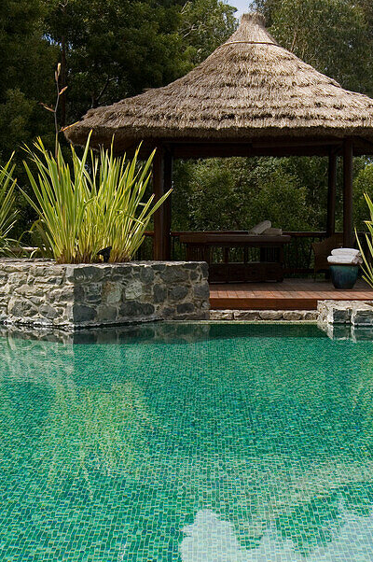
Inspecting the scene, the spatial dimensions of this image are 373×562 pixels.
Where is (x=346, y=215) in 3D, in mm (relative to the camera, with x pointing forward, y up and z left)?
(13324, 928, -2270)

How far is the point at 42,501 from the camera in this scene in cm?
375

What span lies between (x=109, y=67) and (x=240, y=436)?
1706 cm

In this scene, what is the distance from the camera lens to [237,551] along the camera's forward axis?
3166 mm

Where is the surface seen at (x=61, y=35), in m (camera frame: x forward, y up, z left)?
(20.62, 5.21, 2.67)

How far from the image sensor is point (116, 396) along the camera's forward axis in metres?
5.96

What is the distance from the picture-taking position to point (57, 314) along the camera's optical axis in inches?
363

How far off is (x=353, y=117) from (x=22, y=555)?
9.95m

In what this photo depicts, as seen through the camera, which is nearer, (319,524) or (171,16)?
(319,524)

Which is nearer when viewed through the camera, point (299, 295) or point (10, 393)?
point (10, 393)

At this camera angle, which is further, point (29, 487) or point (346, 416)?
point (346, 416)

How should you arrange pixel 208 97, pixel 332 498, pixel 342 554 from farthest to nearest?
pixel 208 97 > pixel 332 498 > pixel 342 554

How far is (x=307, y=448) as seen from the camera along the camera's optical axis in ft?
14.9

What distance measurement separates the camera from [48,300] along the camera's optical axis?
9273 millimetres

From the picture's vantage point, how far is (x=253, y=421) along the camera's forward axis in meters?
5.16

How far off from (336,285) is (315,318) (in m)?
2.06

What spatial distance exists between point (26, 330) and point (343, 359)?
11.5 feet

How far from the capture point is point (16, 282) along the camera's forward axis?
9.55 meters

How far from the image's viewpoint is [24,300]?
31.2 feet

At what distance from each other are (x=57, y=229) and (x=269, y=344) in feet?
8.41

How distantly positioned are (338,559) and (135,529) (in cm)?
77

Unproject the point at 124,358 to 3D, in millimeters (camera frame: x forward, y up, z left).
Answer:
(7455, -614, 494)

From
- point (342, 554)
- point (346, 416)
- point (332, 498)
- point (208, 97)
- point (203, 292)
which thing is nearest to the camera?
point (342, 554)
